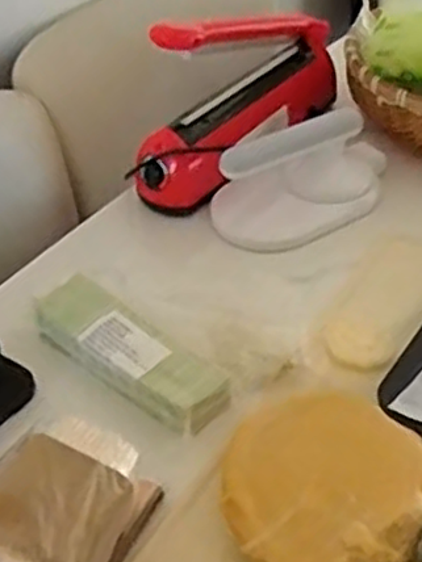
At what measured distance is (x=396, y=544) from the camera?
1.735 feet

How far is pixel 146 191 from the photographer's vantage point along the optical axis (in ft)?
2.744

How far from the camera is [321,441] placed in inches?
23.41

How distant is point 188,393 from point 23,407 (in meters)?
0.138

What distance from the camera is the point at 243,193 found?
0.886 meters

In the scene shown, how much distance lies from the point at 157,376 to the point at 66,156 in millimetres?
366

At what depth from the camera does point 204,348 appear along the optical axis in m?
0.679

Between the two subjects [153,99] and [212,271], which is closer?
[212,271]

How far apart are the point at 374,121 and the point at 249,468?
18.79 inches

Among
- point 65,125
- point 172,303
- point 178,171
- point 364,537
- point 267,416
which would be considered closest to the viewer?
point 364,537

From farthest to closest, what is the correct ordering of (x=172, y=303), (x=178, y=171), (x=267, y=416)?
(x=178, y=171) → (x=172, y=303) → (x=267, y=416)

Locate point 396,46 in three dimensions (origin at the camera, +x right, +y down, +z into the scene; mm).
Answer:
(191, -242, 833)

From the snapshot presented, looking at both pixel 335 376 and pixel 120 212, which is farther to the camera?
pixel 120 212

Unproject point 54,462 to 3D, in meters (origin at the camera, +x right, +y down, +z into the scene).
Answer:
(-0.093, 0.108, 0.500)

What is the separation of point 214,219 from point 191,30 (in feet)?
0.625

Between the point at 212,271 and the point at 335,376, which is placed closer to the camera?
the point at 335,376

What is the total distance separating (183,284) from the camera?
29.66 inches

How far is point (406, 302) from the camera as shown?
72.4cm

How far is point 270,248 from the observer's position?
0.816m

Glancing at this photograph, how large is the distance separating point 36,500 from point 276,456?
0.179 m

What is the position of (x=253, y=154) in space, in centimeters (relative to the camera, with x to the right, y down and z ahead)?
(4.1, -12.3, 79.3)

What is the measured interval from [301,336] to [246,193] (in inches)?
9.61

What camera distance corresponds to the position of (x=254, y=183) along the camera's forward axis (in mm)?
900
